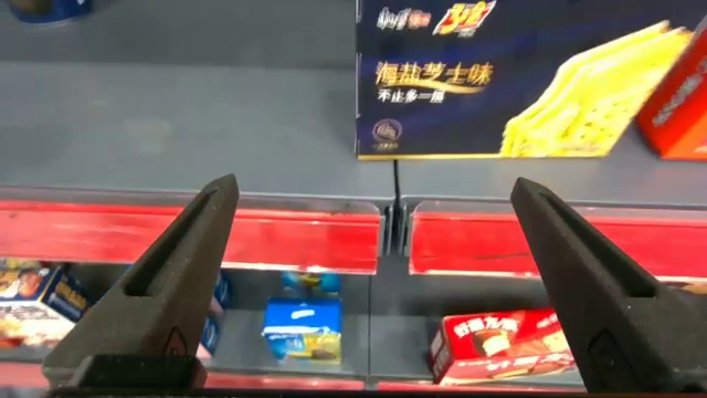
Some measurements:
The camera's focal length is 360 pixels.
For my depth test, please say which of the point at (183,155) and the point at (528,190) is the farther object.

Ranking the point at (183,155) and the point at (528,190) by depth, the farther comes out as the point at (183,155).

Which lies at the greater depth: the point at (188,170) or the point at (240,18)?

Looking at the point at (188,170) and the point at (240,18), the one further back is the point at (240,18).

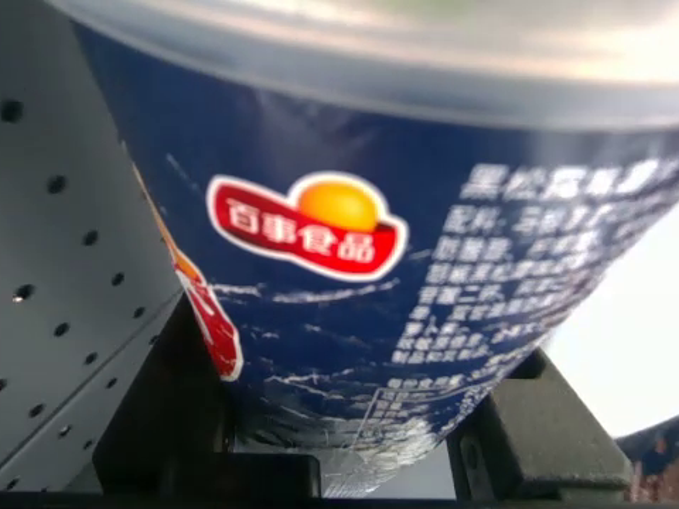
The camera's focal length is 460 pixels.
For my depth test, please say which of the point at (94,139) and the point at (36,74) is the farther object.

Ranking the point at (94,139) and the point at (36,74) by depth, the farther comes out as the point at (94,139).

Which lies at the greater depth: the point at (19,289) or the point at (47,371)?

Looking at the point at (19,289) and the point at (47,371), the one further back is the point at (47,371).

